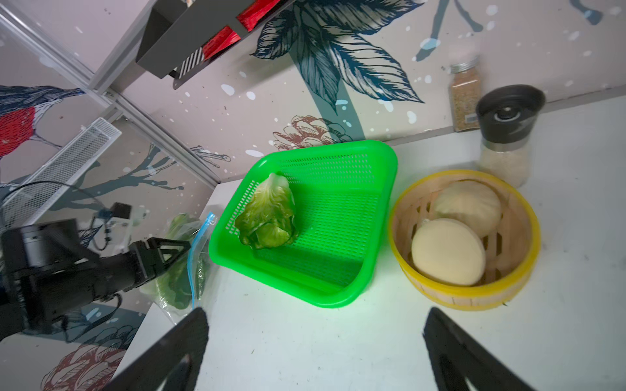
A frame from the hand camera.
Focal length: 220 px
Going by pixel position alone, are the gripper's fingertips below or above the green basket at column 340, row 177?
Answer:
below
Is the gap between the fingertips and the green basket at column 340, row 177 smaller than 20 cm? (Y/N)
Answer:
N
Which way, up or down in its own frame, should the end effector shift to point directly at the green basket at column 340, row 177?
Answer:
down
